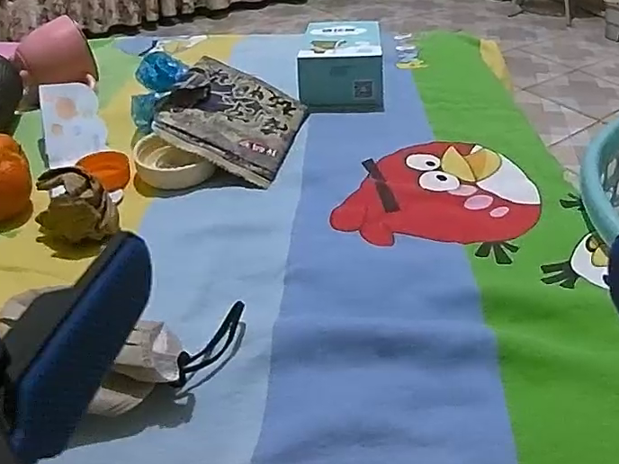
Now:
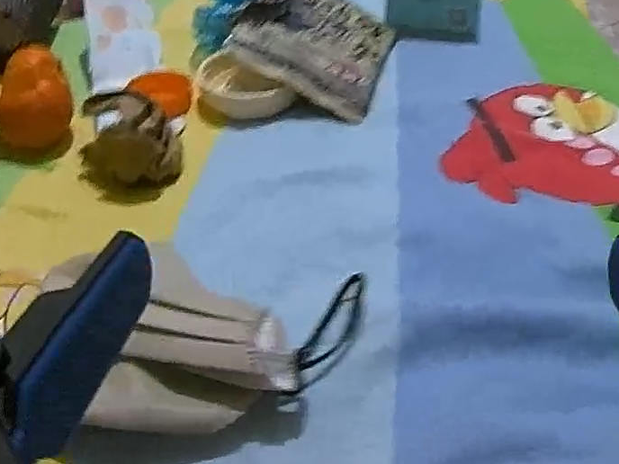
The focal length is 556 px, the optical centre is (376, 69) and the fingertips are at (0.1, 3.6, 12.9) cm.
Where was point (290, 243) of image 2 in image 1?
[197, 281]
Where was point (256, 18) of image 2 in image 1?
[179, 103]
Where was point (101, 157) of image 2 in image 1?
[53, 223]
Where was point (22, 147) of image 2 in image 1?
out of view
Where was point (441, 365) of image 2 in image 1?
[308, 370]
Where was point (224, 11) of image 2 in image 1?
[153, 98]
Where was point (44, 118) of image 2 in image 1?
[8, 193]
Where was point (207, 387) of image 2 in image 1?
[116, 380]
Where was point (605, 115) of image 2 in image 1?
[489, 165]
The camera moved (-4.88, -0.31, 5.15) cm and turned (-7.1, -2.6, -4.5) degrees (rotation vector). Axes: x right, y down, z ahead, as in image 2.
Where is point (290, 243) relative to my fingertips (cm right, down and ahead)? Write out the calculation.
In image 1: (197, 281)
Lens distortion: too large to triangulate
Depth by eye ≈ 21.8 cm
Right of the camera ≈ -3.5 cm
Down from the camera ≈ 7.1 cm
From the fingertips = (right, down, depth) - fingertips = (-3.5, 7.1, 21.8) - (0.1, 3.6, 12.9) = (-3.6, 3.5, 8.9) cm
Would closing now pinch that exact spot? no
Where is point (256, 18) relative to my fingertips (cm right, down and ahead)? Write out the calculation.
In image 1: (179, 103)
Lens distortion: too large to triangulate
Depth by eye ≈ 33.1 cm
Right of the camera ≈ -7.3 cm
Down from the camera ≈ -3.1 cm
From the fingertips = (right, down, depth) - fingertips = (-7.3, -3.1, 33.1) - (0.1, 3.6, 12.9) = (-7.4, -6.7, 20.2) cm
Would closing now pinch that exact spot? no
